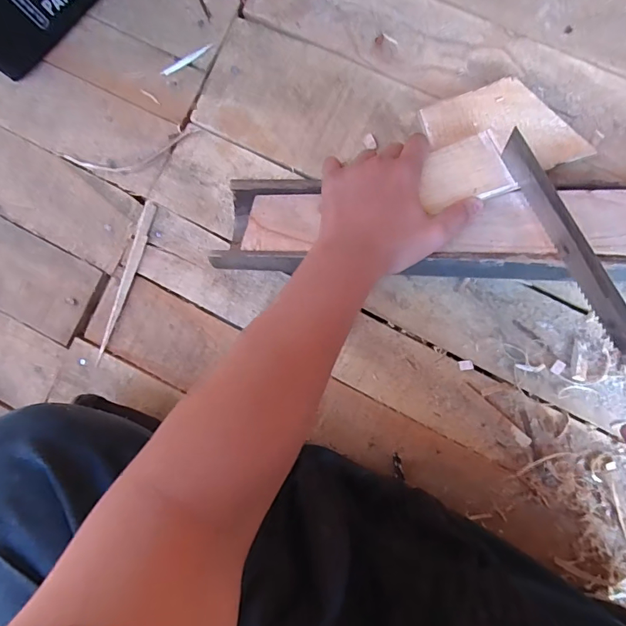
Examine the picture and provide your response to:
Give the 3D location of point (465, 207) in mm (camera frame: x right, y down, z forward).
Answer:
(121, -84, 347)

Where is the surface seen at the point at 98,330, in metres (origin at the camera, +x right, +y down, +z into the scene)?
(-0.226, 0.018, 0.462)

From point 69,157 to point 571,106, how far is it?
51.0cm

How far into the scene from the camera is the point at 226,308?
1.469 feet

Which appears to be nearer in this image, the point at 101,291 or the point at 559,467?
the point at 559,467

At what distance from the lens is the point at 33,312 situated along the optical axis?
0.46 meters

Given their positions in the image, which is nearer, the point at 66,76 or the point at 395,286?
the point at 395,286

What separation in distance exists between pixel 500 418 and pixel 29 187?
0.54m

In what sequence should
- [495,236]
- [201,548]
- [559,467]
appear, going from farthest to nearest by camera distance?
[559,467] → [495,236] → [201,548]

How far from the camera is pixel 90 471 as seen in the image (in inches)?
10.03

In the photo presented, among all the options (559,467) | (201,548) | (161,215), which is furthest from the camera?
(161,215)

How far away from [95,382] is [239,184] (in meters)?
0.26

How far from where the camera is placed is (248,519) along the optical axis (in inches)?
8.13

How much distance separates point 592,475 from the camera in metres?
0.41

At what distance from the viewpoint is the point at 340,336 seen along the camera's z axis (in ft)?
0.94

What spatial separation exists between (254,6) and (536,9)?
27.5 cm

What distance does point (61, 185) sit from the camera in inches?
18.48

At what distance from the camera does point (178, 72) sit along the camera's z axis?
1.488ft

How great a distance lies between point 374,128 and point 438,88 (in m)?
0.07

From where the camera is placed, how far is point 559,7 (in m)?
0.41

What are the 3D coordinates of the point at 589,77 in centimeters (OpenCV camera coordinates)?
(26.0, -22.2, 41.1)

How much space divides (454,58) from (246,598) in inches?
18.96

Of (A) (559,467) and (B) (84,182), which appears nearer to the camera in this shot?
(A) (559,467)
